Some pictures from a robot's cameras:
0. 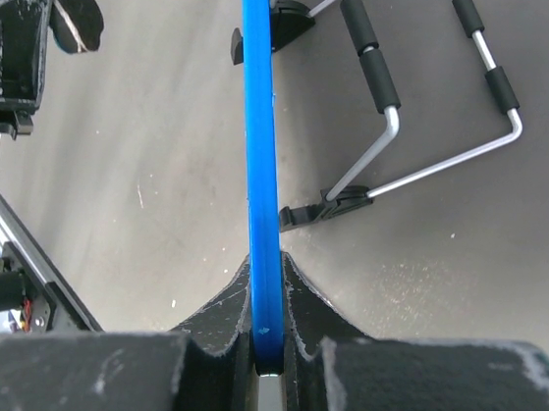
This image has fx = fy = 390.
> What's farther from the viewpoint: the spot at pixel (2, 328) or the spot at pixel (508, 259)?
The spot at pixel (2, 328)
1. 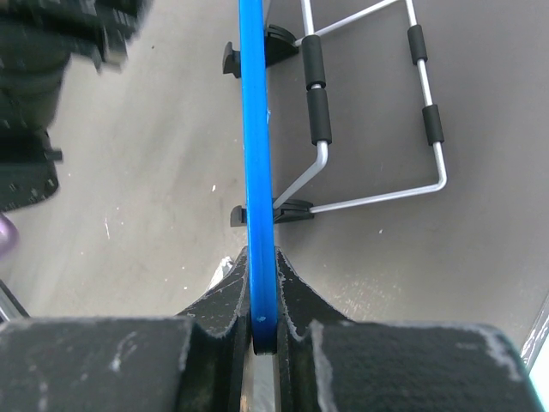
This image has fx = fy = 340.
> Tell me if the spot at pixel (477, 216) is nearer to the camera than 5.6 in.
No
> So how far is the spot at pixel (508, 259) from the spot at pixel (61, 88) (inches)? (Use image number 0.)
~23.8 in
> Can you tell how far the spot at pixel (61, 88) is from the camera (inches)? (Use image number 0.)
~22.4 in
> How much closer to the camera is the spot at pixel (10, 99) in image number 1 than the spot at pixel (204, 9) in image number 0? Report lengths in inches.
7.6 in
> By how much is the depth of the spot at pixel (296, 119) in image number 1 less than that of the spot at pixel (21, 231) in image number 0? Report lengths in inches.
14.2 in
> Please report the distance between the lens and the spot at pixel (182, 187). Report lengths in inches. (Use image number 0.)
~15.9 in
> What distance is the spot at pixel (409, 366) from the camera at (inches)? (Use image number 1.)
~1.2 in
